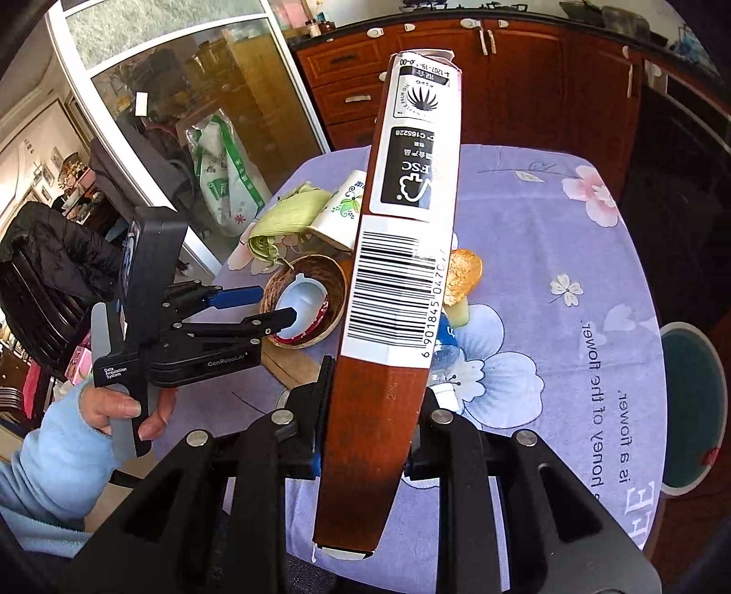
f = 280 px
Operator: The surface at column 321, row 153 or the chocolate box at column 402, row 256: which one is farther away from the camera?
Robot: The surface at column 321, row 153, it's more distant.
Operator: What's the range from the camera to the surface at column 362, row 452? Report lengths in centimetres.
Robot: Looks like 7.2 cm.
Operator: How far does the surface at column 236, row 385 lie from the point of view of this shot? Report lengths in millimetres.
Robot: 273 mm, roughly.
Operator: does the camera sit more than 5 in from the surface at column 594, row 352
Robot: Yep.
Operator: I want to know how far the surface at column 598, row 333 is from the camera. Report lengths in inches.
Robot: Around 7.6 in.
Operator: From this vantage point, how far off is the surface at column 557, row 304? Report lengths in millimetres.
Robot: The depth is 226 mm.
